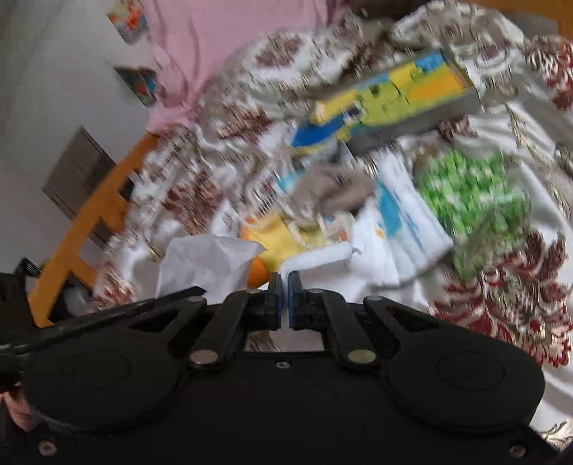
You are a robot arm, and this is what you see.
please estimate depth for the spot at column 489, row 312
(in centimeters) about 18.0 centimeters
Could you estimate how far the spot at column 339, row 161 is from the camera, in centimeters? about 40.4 centimeters
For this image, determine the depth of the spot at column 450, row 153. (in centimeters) about 28.0 centimeters
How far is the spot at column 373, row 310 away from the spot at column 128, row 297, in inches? about 17.9 inches
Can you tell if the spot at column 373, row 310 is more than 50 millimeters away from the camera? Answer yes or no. yes
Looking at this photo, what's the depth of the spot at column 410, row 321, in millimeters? about 73 millimeters
